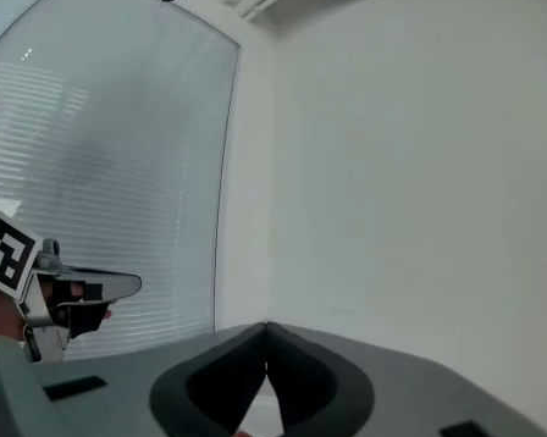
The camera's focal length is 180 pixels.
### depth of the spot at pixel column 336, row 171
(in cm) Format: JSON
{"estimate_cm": 71.6}

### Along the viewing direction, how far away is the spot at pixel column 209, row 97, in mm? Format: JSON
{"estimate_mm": 765}

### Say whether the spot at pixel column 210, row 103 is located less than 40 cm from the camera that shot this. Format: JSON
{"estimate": false}

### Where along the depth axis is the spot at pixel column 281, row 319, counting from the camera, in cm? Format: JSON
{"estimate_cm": 78.2}

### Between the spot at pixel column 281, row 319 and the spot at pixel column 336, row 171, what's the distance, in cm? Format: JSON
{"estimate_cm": 69.4}

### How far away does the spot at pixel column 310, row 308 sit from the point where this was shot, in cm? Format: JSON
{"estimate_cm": 69.6}

